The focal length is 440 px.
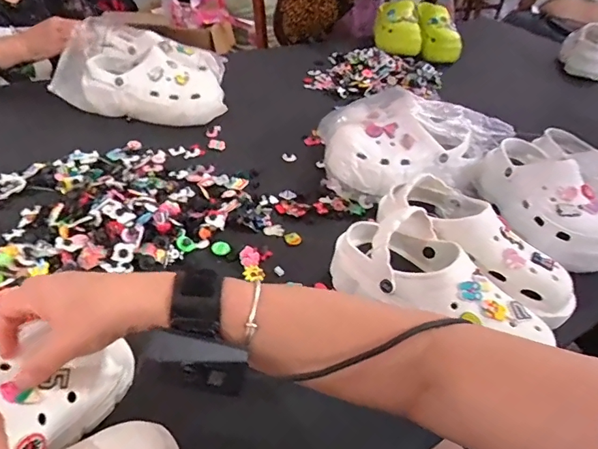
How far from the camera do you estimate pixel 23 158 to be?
29.38 inches

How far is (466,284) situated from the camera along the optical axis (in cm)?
47.4

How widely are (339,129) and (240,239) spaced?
0.256 m

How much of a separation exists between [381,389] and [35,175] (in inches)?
24.39

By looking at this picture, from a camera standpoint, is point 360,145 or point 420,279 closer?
point 420,279

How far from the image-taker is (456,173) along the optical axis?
0.712m

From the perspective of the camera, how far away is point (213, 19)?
239.7 cm

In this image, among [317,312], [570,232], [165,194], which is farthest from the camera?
[165,194]

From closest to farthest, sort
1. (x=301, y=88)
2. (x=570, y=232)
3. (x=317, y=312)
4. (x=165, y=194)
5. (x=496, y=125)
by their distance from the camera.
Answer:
(x=317, y=312) → (x=570, y=232) → (x=165, y=194) → (x=496, y=125) → (x=301, y=88)

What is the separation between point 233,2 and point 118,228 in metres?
2.446

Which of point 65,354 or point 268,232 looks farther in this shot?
point 268,232

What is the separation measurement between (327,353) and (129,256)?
0.355 metres

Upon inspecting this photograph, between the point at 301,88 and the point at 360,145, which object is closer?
the point at 360,145

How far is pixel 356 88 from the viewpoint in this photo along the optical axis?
1.034 metres

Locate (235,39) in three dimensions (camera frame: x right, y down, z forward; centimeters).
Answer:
(-38.0, -110.9, 265.2)

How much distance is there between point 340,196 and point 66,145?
503mm

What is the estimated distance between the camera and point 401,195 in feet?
1.924

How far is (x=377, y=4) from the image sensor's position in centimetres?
137.6

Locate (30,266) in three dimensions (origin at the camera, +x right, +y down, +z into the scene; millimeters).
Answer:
(-330, 52, 542)

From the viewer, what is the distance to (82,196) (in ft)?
2.093

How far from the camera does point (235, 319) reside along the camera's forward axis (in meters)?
0.322

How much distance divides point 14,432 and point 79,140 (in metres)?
0.606

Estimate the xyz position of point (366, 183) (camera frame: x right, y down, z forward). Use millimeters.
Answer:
(106, -65, 693)
